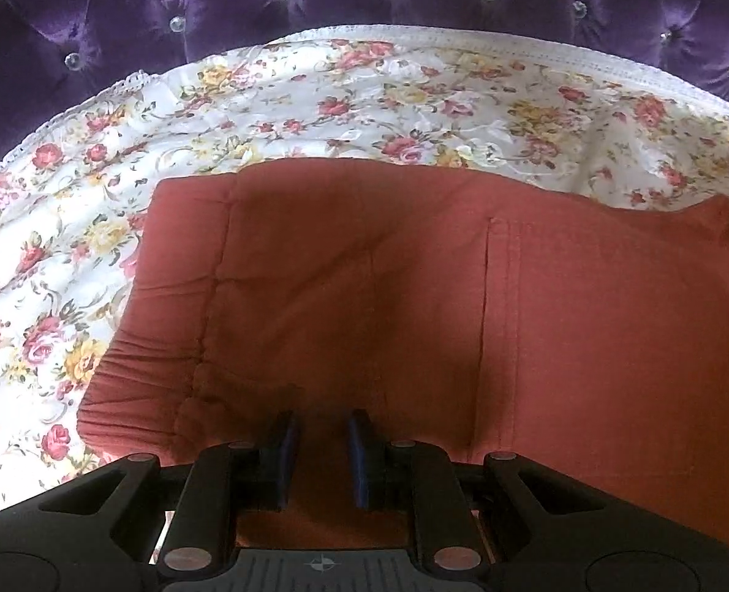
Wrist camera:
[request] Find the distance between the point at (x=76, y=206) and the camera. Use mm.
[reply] 249
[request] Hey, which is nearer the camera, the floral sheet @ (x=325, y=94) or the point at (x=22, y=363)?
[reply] point at (x=22, y=363)
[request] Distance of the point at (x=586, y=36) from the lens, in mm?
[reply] 378
